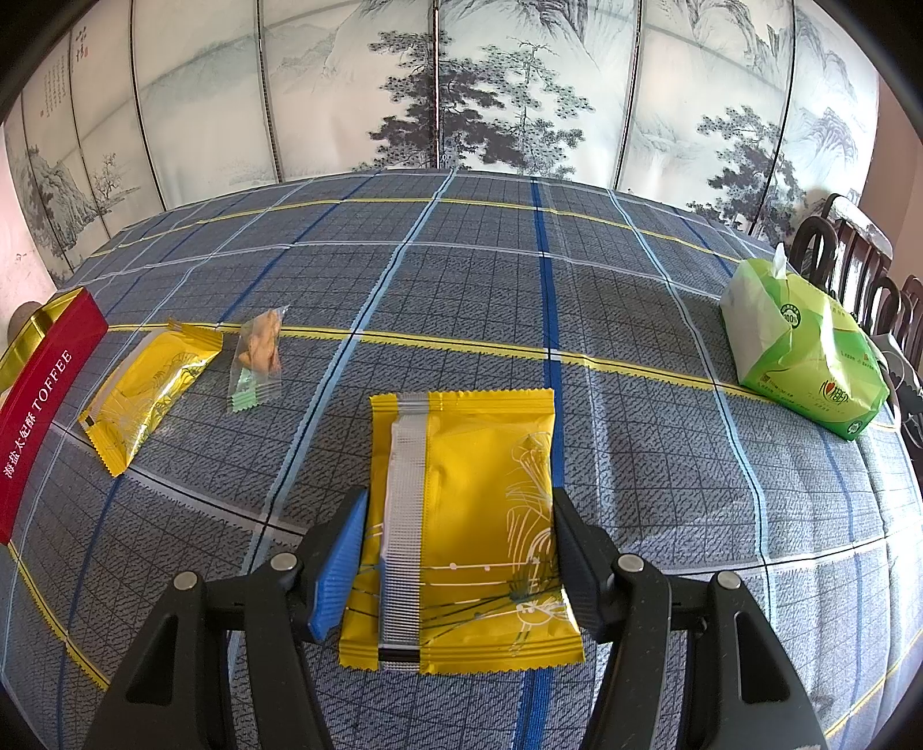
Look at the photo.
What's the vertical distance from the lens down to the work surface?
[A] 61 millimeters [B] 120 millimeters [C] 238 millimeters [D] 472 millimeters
B
